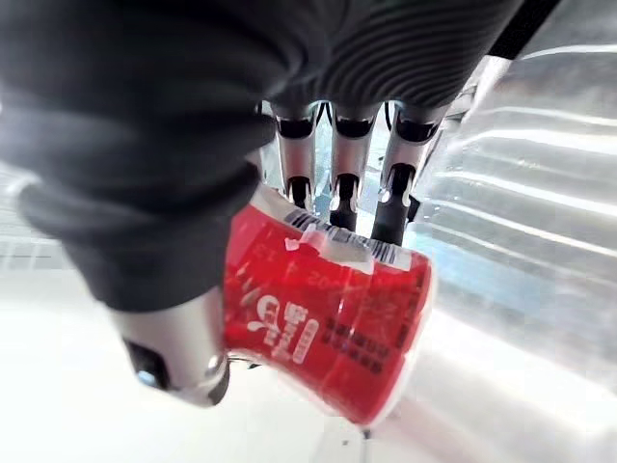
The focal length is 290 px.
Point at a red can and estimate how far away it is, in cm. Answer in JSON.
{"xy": [326, 304], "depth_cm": 9.1}
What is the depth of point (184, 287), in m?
0.062
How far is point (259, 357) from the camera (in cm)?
9.2
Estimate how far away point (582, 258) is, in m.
0.249
